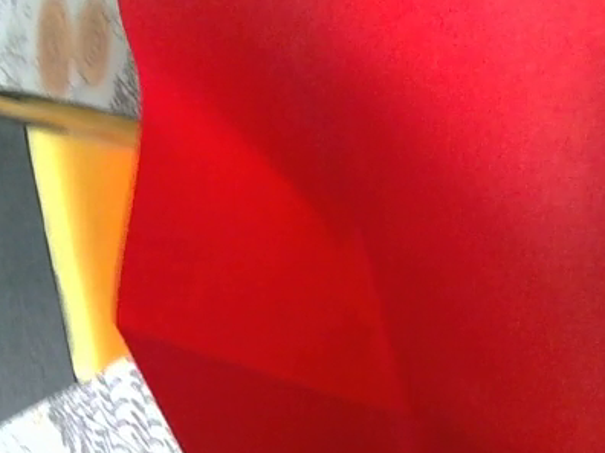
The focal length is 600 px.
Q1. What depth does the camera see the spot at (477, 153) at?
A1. Looks like 81 millimetres.

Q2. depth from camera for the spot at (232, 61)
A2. 104 millimetres from the camera.

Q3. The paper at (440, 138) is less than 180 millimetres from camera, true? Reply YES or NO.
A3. YES

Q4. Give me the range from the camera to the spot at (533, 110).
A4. About 76 millimetres.

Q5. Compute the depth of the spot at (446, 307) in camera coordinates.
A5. Roughly 86 millimetres.

